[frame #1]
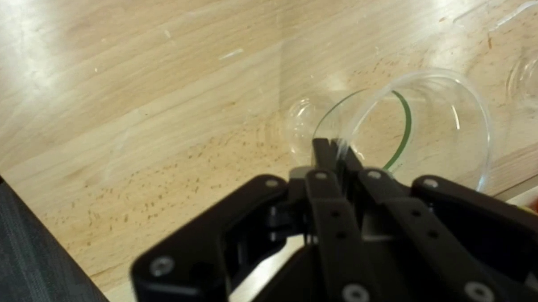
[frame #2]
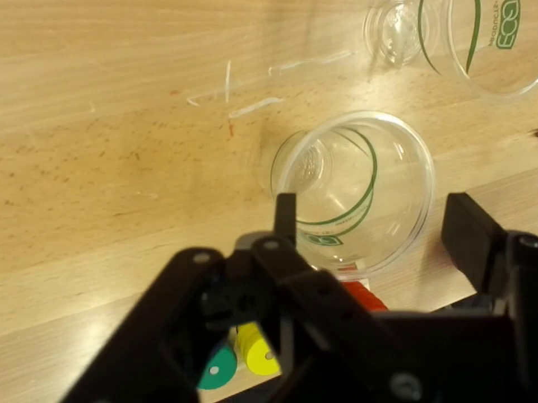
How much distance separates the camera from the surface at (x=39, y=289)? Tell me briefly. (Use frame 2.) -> 0.291 m, roughly.
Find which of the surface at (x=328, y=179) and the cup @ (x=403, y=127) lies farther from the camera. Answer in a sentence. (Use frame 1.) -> I think the cup @ (x=403, y=127).
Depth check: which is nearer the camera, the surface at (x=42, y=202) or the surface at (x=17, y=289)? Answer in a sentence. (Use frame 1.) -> Pretty sure it's the surface at (x=42, y=202).
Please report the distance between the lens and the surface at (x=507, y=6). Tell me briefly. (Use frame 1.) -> Around 0.239 m.
